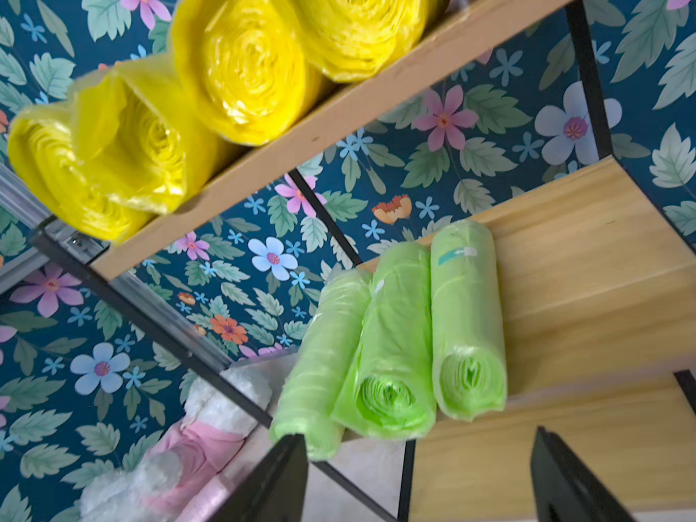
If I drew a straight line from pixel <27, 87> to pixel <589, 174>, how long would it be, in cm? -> 72 cm
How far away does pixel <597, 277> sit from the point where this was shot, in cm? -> 20 cm
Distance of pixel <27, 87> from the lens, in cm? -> 56 cm
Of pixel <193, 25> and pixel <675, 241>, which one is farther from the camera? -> Pixel <675, 241>
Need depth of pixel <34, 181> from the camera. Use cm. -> 18 cm
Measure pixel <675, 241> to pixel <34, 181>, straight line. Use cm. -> 34 cm
